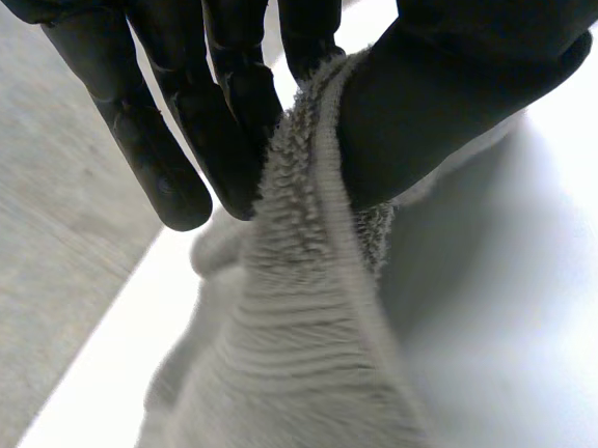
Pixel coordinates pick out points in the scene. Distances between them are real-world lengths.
What distance is there between pixel (17,436) and pixel (5,186)?
34.6 cm

How far does pixel (101,227) lie from the point of view of this shot?
65.1 cm

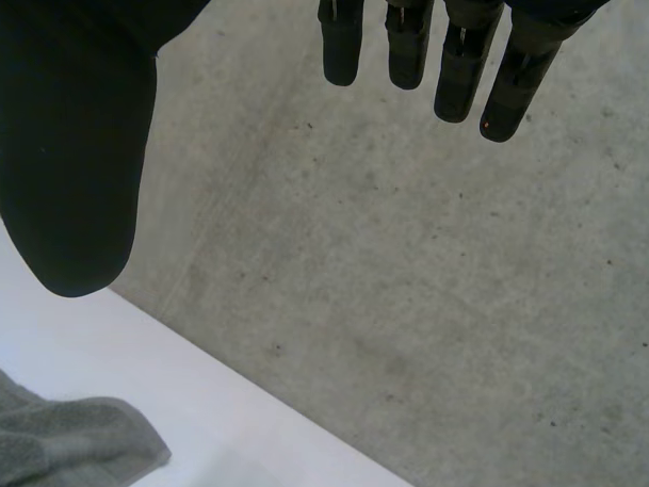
What distance is there between pixel (193,83) and pixel (290,20)?
19.4 cm

How far does pixel (155,144) lie from the point of view of this shot?
72.8 cm

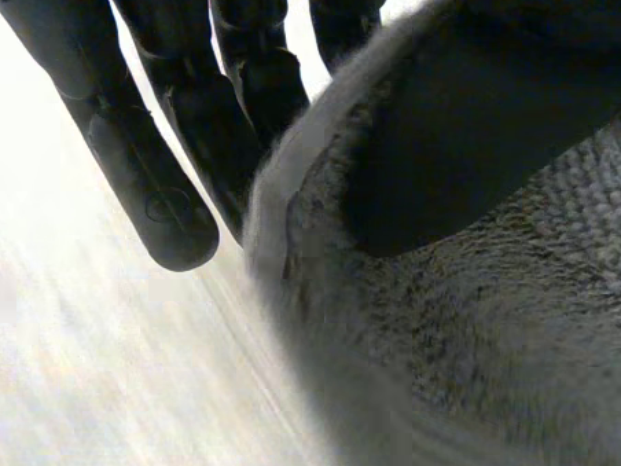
What distance is there between pixel (260,388) and pixel (173,395)?
8.3 cm

How far does pixel (107,213) lie from the point of view of this shot?
56.1 cm

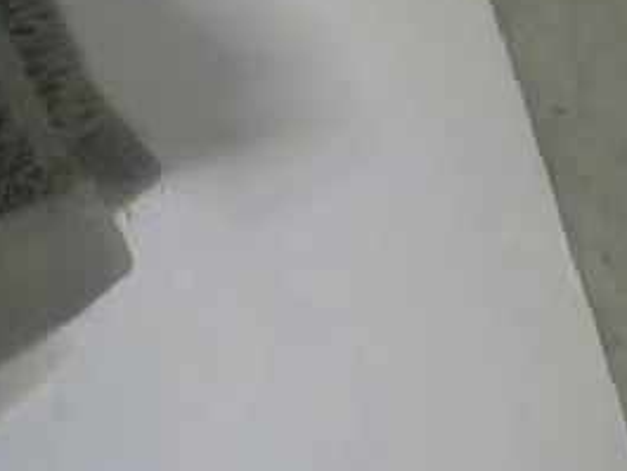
What distance is there between pixel (590,230) and pixel (422,31)?
17.3 cm

How far does pixel (490,91) lie from the point of view of this shot?
51.8 cm

